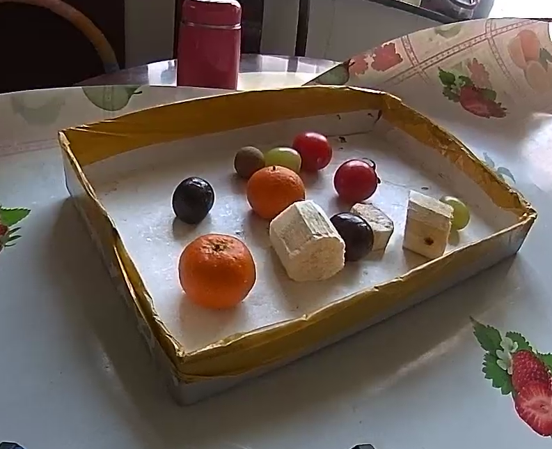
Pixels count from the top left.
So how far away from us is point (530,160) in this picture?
Around 15.4 in

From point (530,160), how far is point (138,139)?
Around 14.8 in

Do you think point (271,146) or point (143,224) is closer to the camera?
Point (143,224)

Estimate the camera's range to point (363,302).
Around 7.0 in

